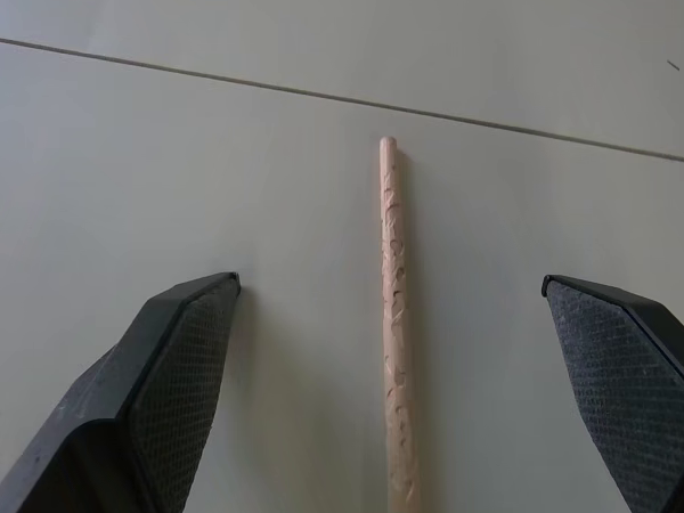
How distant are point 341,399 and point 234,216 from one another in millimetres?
51

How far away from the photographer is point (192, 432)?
73mm

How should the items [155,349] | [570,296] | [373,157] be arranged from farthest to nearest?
[373,157] → [570,296] → [155,349]

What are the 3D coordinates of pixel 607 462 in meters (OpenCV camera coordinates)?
(0.046, 0.036, 0.077)

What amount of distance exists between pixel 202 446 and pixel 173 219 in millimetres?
57

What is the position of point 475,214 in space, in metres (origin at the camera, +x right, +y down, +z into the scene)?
(0.036, -0.011, 0.120)

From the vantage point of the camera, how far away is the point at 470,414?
9.6cm

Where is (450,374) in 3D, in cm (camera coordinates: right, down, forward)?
(2.4, 2.6, 10.0)

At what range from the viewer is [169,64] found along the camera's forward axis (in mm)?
132

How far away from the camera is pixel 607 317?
77mm

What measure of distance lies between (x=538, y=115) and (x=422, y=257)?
2.56 inches

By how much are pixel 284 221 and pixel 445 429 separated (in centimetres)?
6.1

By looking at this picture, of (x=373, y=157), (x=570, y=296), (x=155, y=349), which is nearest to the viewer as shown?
(x=155, y=349)

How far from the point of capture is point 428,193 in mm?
121

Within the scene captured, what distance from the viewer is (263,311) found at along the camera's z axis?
0.339 ft

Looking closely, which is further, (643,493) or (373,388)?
(373,388)

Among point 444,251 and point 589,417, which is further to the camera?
point 444,251

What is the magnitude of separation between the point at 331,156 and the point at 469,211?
0.04m

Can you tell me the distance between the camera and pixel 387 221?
0.11 m

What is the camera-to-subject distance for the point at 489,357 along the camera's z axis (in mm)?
102

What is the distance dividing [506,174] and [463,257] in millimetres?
32

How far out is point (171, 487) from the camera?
0.07m

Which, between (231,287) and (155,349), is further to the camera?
(231,287)
